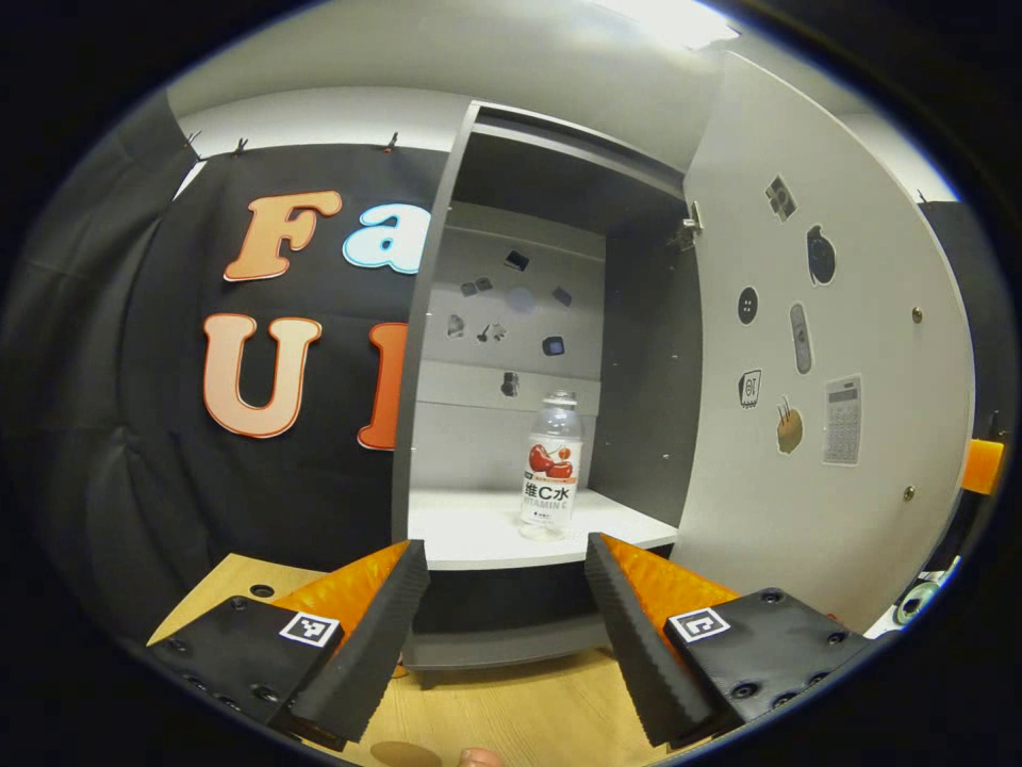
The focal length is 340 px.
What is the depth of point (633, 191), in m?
0.44
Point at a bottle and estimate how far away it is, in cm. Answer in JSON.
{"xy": [558, 427], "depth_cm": 38.3}
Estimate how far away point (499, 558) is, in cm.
32.7
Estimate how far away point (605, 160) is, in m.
0.38
